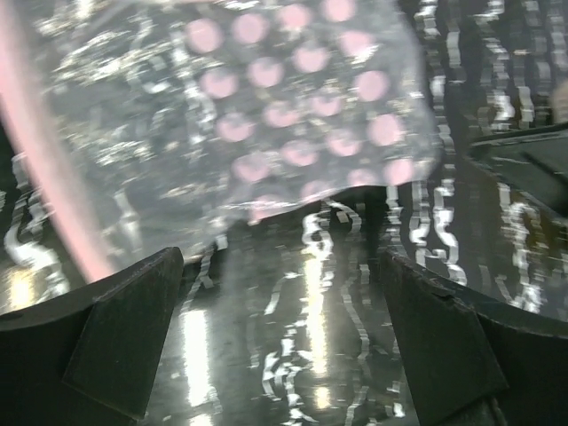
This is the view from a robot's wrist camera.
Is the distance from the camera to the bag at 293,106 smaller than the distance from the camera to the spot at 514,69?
yep

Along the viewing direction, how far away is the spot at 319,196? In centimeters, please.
Its depth is about 28cm.

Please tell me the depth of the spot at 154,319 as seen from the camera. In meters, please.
Its depth is about 0.12m.

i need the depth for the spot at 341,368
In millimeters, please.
About 318mm.

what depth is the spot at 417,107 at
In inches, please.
Estimated at 12in.

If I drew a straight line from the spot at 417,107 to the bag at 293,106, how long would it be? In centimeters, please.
Just about 11cm.

